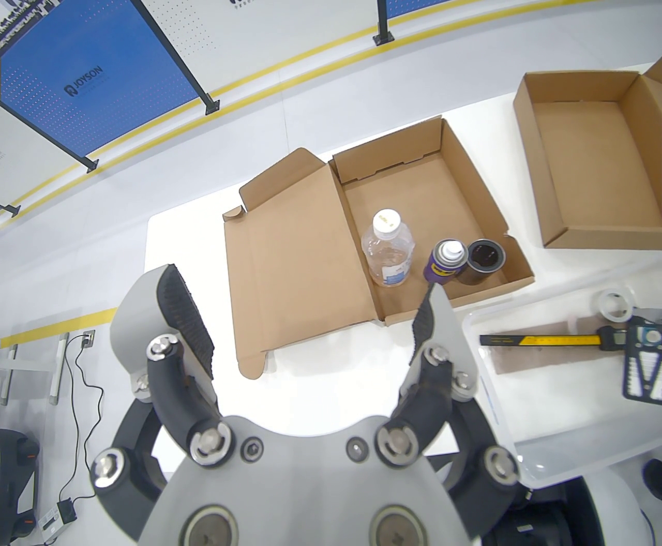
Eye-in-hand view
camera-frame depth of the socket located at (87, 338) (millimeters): 1639
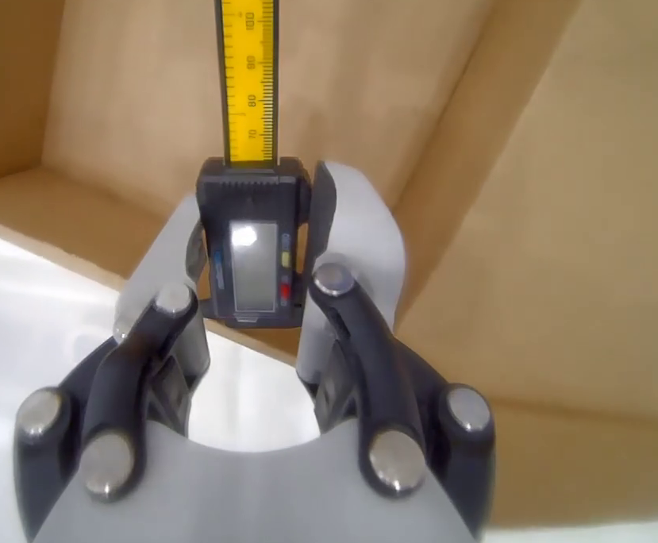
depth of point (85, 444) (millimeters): 60
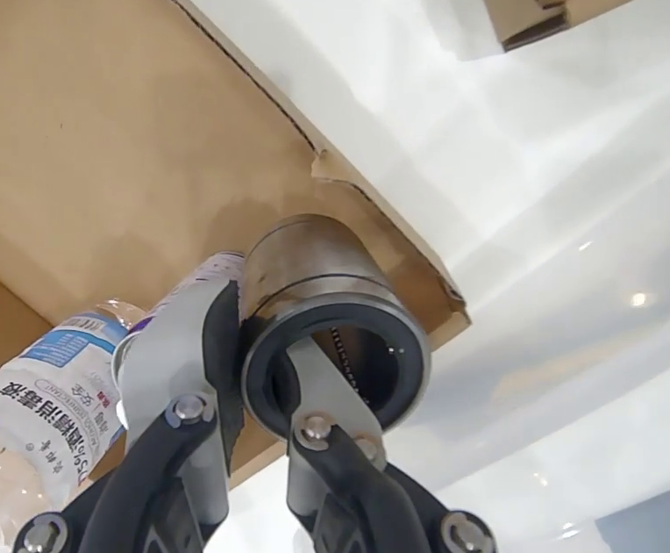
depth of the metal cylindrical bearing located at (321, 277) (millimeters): 125
